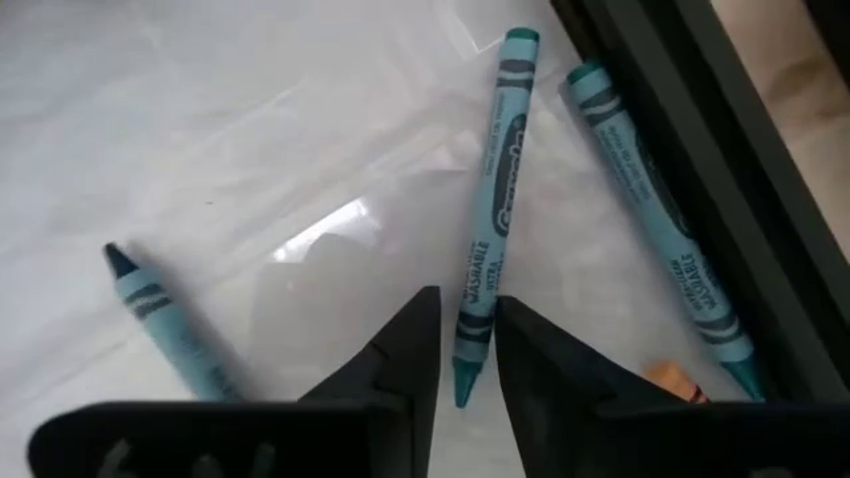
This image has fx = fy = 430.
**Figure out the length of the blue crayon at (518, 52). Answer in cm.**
Somewhere around 9.5 cm.

